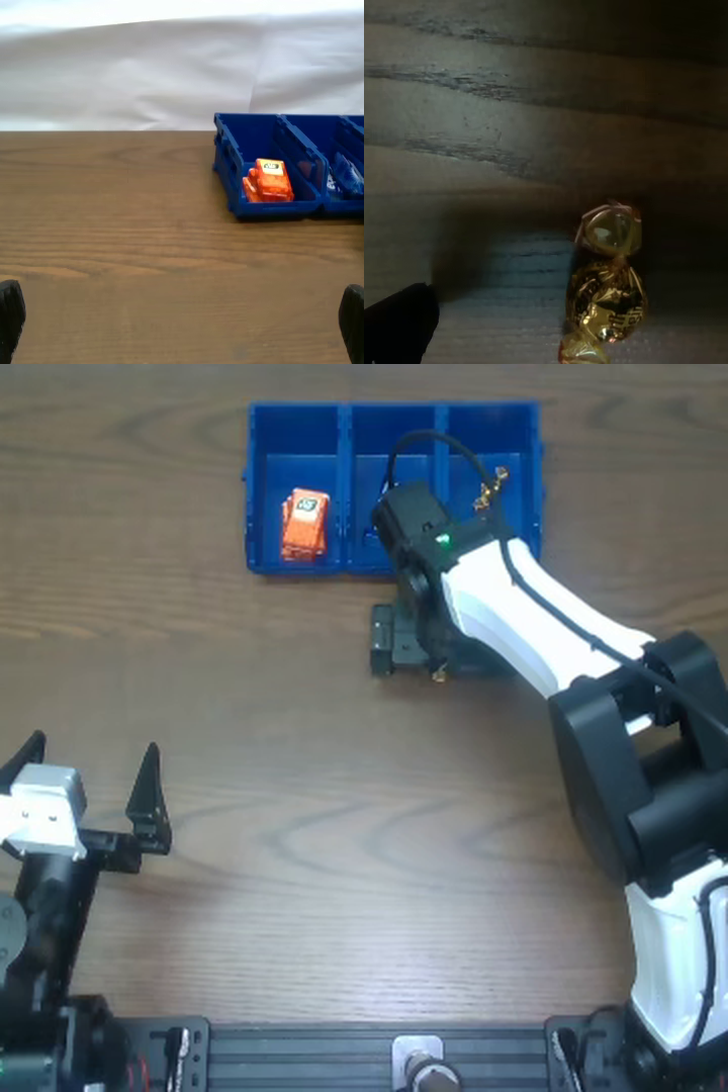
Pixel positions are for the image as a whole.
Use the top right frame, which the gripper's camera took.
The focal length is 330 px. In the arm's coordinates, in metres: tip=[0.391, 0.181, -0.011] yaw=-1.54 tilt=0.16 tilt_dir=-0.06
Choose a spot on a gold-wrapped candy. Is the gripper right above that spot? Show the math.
Gold-wrapped candy: at (607, 283)
Going straight down, the gripper lands at: (595, 286)
Error right in the image ≈ 0.003 m
Error up in the image ≈ 0.008 m
Image right, in the arm's axes = (cos(yaw), sin(yaw)) = (cos(-1.54), sin(-1.54)) = (0.031, -1.000)
Image up, in the arm's axes = (-sin(yaw), cos(yaw)) = (1.000, 0.031)
Move = error right × image right + error up × image up = 0.003 × (0.031, -1.000) + 0.008 × (1.000, 0.031) = (0.008, -0.003) m
Target = tip + move = (0.391, 0.181) + (0.008, -0.003) = (0.399, 0.178) m
Distance to move = √(0.008² + (-0.003)²) = 0.009 m
Lined up (within 0.02 m)? 0.009 < 0.02, so yes
